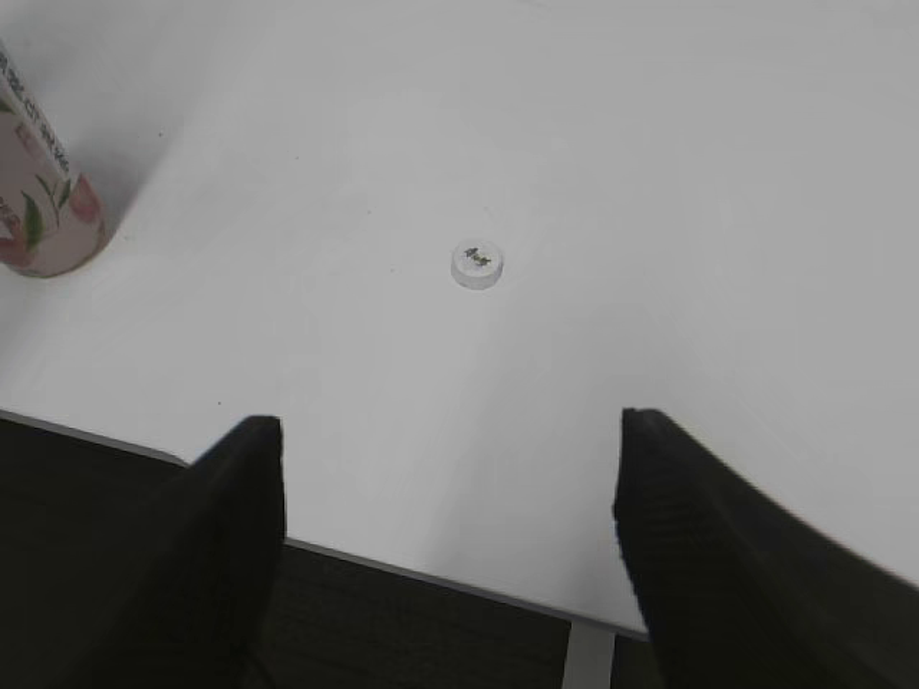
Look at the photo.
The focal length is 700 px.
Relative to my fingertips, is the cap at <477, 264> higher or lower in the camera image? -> higher
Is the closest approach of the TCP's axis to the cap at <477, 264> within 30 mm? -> no
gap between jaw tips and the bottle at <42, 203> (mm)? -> 346
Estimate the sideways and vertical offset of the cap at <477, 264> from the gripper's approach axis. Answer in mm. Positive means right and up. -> (18, -74)
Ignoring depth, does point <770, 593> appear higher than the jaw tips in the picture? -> no
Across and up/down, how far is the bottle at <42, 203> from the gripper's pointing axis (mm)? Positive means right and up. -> (-213, -27)
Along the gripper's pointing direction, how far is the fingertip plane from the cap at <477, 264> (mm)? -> 301
